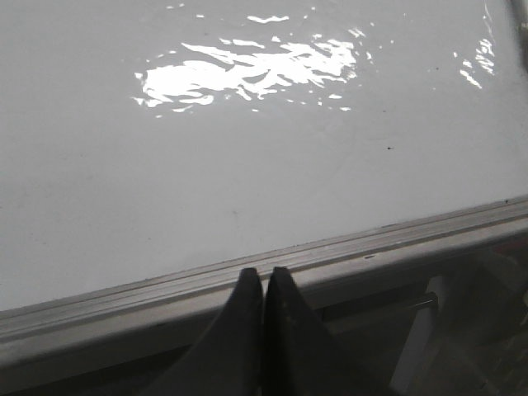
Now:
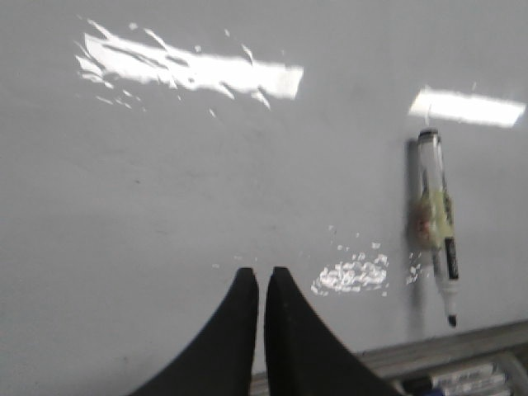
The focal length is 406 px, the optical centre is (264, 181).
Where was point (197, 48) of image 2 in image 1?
out of view
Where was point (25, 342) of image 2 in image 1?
[133, 193]
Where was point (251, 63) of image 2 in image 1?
out of view
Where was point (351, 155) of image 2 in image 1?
out of view
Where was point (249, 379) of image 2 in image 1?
on the gripper
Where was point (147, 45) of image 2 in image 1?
out of view
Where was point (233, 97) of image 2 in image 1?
out of view
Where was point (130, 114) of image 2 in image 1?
out of view
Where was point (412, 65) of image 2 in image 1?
out of view
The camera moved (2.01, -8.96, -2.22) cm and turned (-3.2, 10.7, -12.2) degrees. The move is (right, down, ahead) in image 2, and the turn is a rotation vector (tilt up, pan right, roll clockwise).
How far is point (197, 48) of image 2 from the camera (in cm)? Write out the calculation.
Same point in image 1: out of view, so can't triangulate
Estimated depth ≈ 22.5 cm
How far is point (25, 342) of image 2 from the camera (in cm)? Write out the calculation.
Same point in image 1: (133, 193)
Lens distortion: small
Without the rotation = (133, 193) rotated by (3.2, -10.7, 12.2) degrees = (46, 132)
Disparity in y = 132 - 342 = -210 px
Pixels from centre = 132 - 181 = -49 px
Depth = (focal length · move down - pixels from centre · move ahead) / disparity = (406 · (-8.96) - (-49) · (-2.22)) / (-210) = (-3637.76 - 108.78) / (-210) = -3746.54 / (-210) = 17.8 cm
